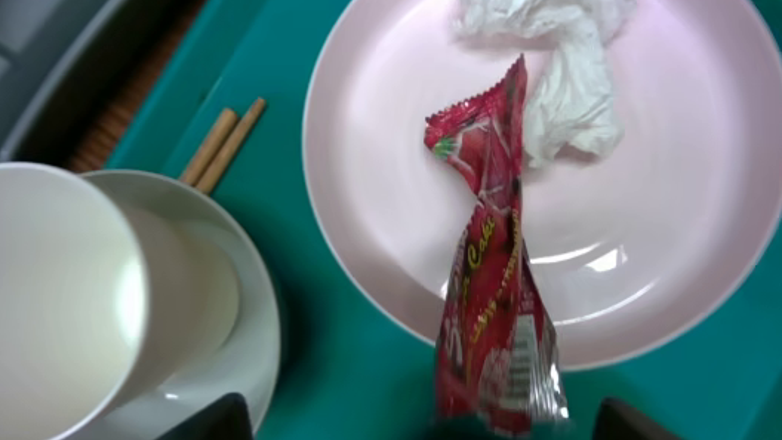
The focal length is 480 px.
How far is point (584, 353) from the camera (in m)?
0.18
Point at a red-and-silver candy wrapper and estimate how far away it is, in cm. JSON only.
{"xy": [498, 353], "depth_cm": 14.7}
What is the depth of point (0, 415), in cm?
12.3
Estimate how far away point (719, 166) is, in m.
0.18
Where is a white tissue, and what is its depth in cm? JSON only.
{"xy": [576, 11], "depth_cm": 19.4}
